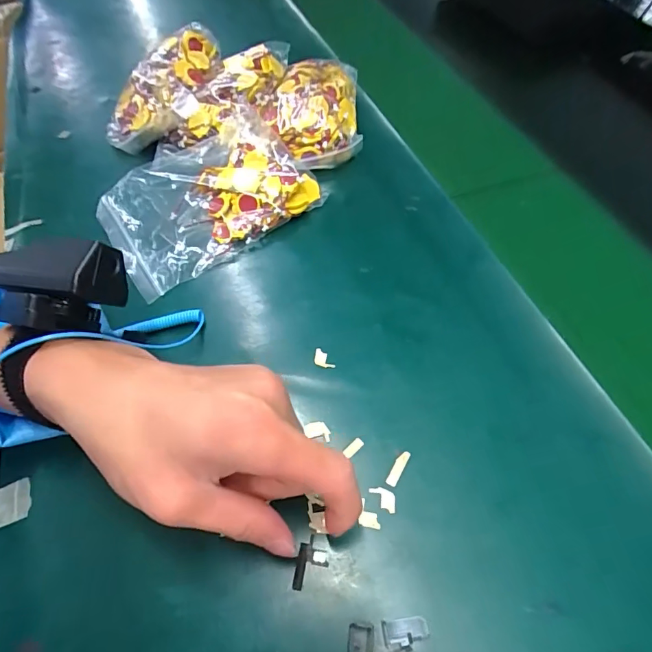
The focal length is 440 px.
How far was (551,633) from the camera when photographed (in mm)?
205

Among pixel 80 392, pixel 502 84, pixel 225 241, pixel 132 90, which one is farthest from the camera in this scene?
pixel 502 84

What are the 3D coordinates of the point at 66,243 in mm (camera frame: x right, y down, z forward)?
(-132, -42, 232)

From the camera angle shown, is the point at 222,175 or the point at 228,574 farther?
the point at 222,175

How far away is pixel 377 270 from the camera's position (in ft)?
1.116

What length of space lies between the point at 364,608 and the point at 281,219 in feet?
0.908

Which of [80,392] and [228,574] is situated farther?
[228,574]

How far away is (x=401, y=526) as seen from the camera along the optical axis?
238 mm

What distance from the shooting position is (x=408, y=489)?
248mm

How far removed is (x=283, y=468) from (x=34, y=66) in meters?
0.631

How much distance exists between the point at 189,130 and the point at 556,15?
22.46 inches

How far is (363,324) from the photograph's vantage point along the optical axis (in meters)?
0.311

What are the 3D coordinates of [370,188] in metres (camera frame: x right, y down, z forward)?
(0.040, -0.122, 0.397)

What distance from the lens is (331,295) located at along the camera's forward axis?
0.330 meters

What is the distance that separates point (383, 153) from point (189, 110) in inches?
6.93

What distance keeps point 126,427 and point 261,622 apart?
120mm

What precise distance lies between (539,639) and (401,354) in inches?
6.60

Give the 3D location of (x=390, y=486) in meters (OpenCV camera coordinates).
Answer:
(0.037, 0.091, 0.249)

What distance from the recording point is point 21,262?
0.773ft

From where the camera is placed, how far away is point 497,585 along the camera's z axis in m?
0.219

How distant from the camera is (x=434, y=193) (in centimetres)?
37.5

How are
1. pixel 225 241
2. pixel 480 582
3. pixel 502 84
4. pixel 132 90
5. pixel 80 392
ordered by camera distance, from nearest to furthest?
1. pixel 80 392
2. pixel 480 582
3. pixel 225 241
4. pixel 132 90
5. pixel 502 84

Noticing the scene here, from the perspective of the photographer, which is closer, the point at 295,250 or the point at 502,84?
the point at 295,250
